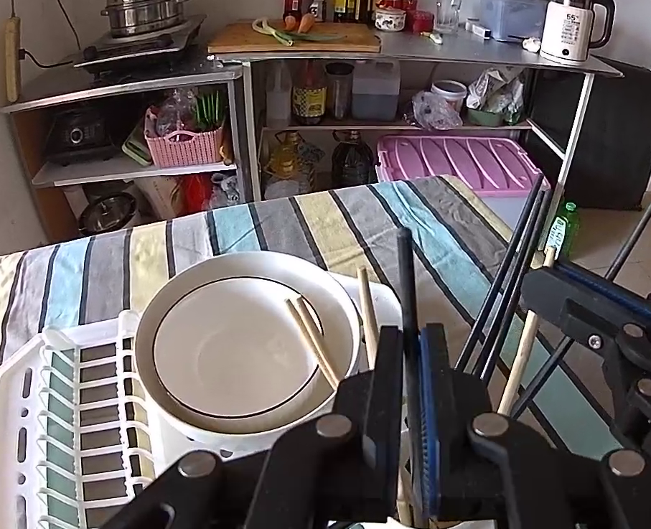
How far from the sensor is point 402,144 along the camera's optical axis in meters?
1.464

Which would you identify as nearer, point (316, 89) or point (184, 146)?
point (184, 146)

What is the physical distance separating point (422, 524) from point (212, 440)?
12.4 cm

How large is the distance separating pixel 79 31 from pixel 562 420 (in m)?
1.723

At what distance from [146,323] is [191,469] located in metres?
0.243

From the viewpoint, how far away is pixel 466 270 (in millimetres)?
441

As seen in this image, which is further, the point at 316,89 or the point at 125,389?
the point at 316,89

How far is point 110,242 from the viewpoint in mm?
478

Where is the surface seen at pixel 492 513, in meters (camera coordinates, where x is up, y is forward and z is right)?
(-0.045, 0.065, 0.027)

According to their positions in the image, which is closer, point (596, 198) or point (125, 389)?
point (125, 389)

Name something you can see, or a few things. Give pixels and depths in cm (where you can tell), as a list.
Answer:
- pink-lidded bin (459,157): 139.7 cm
- white dish rack (57,448)
- black chopstick (406,276)
- striped tablecloth (301,225): 49.7 cm
- white bowl (232,355): 30.2 cm

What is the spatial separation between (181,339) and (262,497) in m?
0.250

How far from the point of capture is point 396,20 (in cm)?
120.3

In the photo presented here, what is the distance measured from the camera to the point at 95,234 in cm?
135.2

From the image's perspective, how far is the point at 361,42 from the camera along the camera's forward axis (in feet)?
3.352

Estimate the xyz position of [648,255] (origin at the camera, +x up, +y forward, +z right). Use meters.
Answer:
(0.011, 1.464, 1.313)

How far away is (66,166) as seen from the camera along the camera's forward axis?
1.189 m

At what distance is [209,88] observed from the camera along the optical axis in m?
1.129
